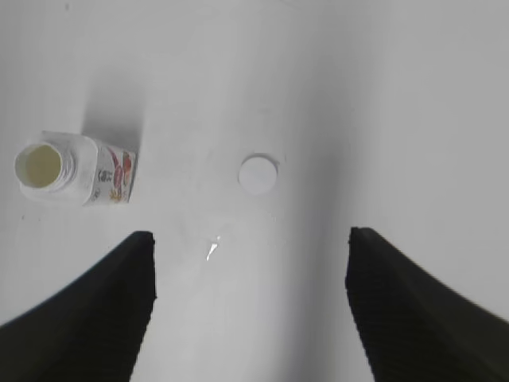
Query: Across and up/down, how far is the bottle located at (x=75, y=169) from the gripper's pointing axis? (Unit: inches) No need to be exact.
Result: 5 inches left, 2 inches down
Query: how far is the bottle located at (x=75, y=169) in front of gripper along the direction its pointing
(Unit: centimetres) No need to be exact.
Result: 18 centimetres
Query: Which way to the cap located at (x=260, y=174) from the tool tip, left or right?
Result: Right
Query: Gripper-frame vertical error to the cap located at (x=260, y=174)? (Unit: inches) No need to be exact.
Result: 4 inches down
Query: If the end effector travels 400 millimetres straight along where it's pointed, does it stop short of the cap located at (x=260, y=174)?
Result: No
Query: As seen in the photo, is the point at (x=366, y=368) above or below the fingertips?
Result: Below
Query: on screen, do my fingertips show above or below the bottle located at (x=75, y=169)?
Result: Below
